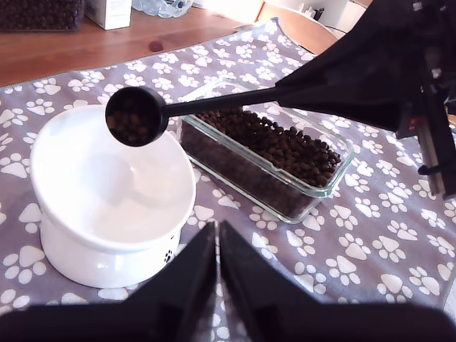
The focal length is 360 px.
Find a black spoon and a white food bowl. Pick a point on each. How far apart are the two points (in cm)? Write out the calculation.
Black spoon: at (136, 115), depth ≈ 26.9 cm
White food bowl: at (103, 254), depth ≈ 25.9 cm
Gap in the image plane ≈ 10.3 cm
Depth gap = 26.9 - 25.9 = 1.0 cm
Distance = √(gap in the image plane² + depth gap²) = √(10.3² + 1.0²) = 10.3 cm
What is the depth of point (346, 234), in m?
0.386
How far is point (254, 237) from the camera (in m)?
0.345
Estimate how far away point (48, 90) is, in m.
0.454
